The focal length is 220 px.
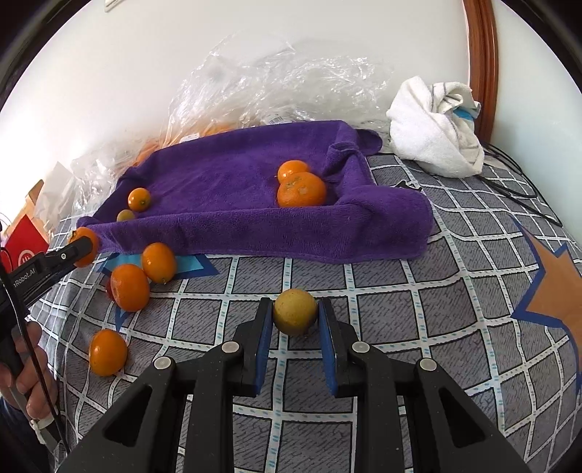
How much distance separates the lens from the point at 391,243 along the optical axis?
14.6 centimetres

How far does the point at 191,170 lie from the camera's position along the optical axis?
304 mm

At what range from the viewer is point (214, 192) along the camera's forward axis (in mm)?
241

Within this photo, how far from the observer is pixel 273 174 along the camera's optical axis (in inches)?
9.63

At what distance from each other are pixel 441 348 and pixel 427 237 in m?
0.080

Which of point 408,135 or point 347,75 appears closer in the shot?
point 408,135

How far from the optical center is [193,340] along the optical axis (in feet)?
0.430

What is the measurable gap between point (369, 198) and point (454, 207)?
0.116 m

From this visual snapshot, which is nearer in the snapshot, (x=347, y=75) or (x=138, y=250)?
(x=138, y=250)

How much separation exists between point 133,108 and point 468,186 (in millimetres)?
682

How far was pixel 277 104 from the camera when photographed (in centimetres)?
32.9

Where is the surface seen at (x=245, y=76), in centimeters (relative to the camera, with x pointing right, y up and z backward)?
(-9.4, 32.2, -32.4)

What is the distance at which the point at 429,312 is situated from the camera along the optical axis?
0.392 ft

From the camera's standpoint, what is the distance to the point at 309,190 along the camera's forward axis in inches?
6.80

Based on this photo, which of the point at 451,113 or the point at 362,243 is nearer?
the point at 362,243

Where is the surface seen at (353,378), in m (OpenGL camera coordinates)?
(0.019, -0.043, -0.064)

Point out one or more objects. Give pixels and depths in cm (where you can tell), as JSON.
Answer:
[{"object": "small yellow fruit", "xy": [295, 310], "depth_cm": 10.6}, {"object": "red box", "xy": [26, 247]}, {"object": "towel", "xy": [232, 189], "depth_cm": 23.9}, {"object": "checked cover", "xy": [436, 291], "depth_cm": 12.7}, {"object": "white cloth", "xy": [436, 131], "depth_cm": 18.4}]

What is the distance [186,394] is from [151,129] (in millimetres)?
578
